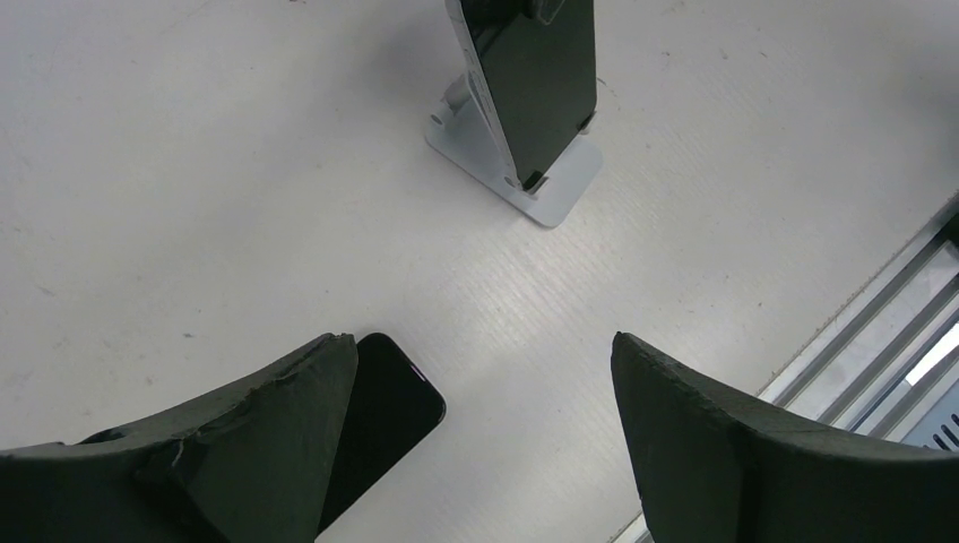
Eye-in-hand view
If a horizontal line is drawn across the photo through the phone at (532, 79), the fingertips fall below it.
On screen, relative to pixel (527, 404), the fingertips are higher.
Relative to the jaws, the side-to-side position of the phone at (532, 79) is 2 cm to the right.
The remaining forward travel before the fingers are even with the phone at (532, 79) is 13 cm.
